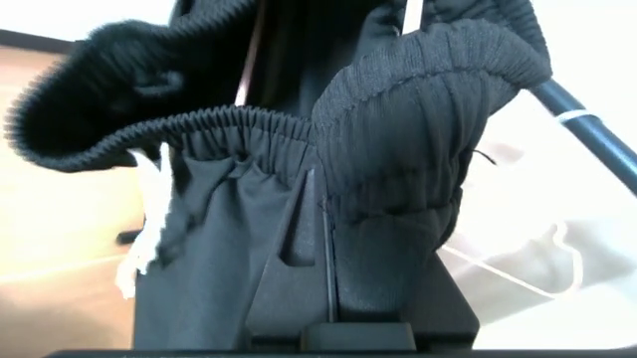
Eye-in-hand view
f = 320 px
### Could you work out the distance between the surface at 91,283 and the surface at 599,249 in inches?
53.7 inches

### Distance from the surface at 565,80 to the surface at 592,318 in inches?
14.7 inches

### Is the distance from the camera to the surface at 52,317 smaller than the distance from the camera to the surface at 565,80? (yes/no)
No

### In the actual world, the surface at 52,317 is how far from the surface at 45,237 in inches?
11.0 inches

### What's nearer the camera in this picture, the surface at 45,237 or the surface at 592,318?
The surface at 592,318

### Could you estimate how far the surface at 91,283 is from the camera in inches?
42.8 inches

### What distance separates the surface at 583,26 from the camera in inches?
18.7 inches

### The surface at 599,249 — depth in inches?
19.0 inches

